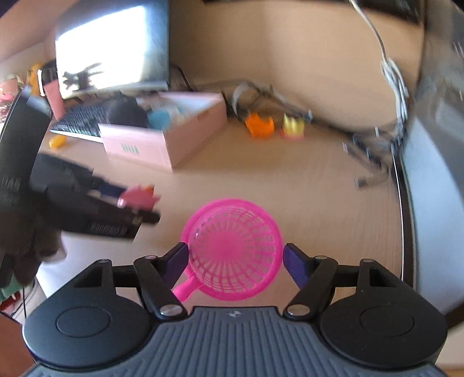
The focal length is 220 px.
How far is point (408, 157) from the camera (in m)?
0.28
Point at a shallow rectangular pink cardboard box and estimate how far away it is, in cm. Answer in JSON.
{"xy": [160, 149], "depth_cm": 32.3}
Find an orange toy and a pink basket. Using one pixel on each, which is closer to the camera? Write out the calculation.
Orange toy: pixel (258, 127), depth ≈ 41.3 cm
Pink basket: pixel (234, 241), depth ≈ 13.3 cm
Compare the depths: 13.3 < 41.3
Closer: pink basket
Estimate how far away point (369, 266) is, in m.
0.08
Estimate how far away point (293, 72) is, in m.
0.41
